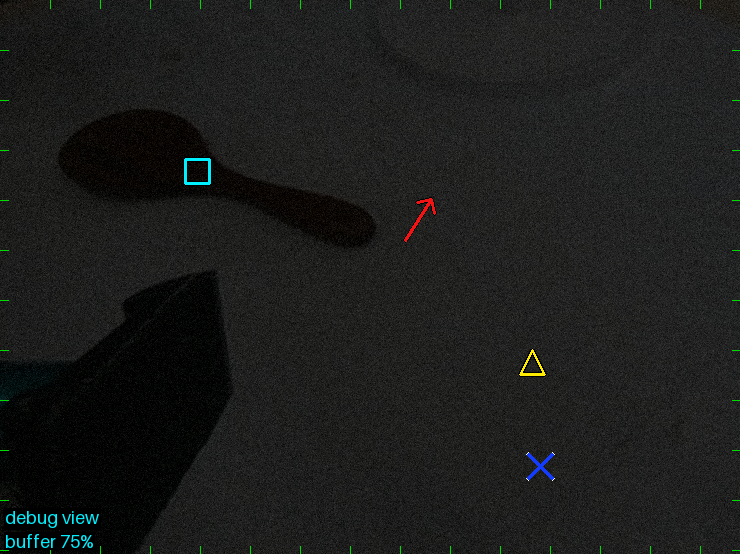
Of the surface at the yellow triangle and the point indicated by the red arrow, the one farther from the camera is the point indicated by the red arrow.
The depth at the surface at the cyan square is 329 mm.
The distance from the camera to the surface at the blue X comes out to 206 mm.
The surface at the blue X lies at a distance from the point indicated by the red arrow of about 155 mm.
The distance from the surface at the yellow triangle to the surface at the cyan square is 217 mm.
